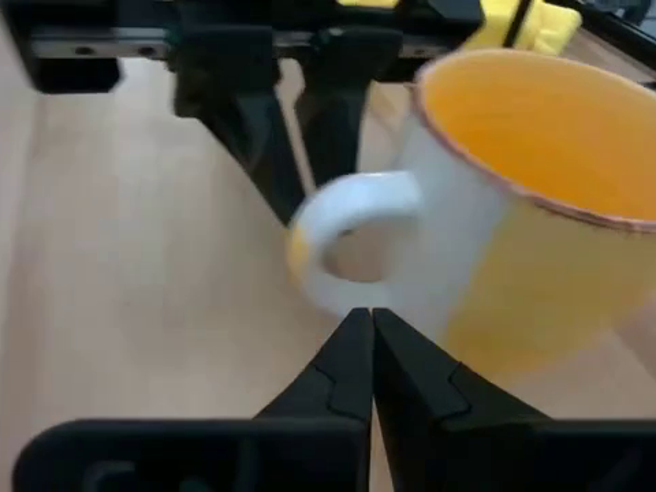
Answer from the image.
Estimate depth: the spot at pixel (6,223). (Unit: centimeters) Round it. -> around 21 cm
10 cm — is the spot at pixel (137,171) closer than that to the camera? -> nope
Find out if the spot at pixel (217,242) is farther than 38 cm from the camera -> nope
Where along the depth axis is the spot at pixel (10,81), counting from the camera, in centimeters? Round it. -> around 29 cm
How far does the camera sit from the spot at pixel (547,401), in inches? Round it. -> around 7 in
